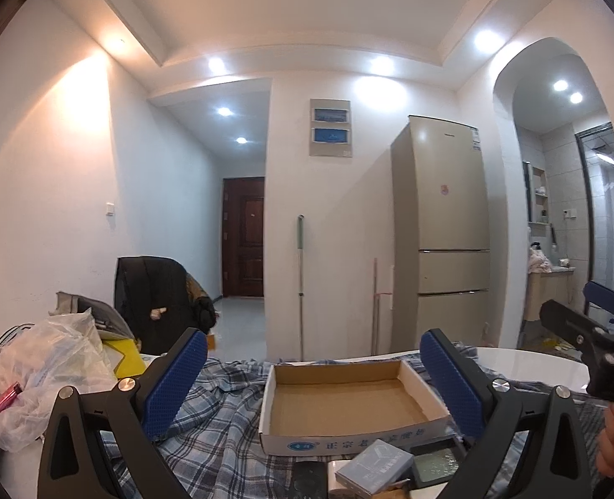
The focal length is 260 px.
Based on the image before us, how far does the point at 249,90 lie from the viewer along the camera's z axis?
2.00m

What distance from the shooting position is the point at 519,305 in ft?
4.54

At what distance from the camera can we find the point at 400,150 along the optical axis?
1.56 m

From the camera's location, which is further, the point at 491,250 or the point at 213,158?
the point at 213,158

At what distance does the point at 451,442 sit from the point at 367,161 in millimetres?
1859

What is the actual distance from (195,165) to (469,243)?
11.153 ft

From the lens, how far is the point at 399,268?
1.67 meters

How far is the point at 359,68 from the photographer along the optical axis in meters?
1.74

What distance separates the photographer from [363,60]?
1619mm

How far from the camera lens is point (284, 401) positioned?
356mm

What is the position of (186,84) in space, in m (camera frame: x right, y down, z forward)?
(-1.116, -1.514, 1.811)

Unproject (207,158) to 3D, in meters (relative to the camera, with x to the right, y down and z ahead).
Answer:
(-1.580, -1.441, 3.668)

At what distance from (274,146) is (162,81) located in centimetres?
134.5

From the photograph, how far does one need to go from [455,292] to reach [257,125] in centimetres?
283.9

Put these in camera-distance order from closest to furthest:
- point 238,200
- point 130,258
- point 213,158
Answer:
point 130,258
point 213,158
point 238,200

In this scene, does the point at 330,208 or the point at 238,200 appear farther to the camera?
the point at 238,200

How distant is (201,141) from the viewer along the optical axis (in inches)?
130.10

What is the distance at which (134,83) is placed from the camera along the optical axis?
1.54 metres

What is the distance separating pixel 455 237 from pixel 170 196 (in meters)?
2.80

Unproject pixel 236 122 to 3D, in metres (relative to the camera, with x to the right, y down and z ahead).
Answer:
(-0.874, -1.558, 2.808)

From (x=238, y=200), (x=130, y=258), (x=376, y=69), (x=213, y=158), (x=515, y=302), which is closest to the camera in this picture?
(x=130, y=258)

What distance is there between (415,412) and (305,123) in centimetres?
194.1

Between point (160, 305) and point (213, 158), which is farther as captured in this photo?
point (213, 158)
